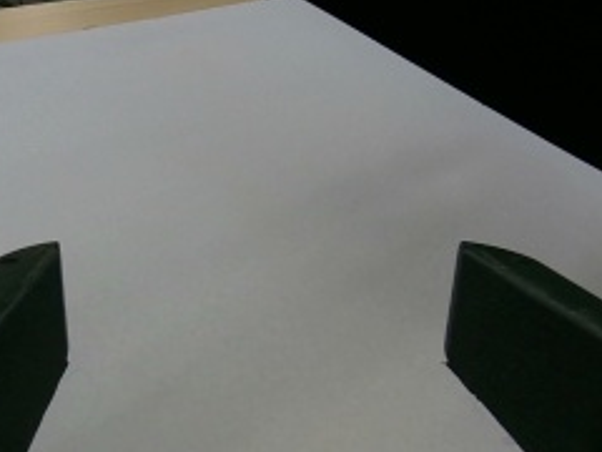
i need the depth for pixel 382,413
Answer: 10.5 in
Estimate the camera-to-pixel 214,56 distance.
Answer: 19.1 in
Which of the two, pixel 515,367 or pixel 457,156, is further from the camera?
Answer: pixel 457,156
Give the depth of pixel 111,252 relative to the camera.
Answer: 11.2 in
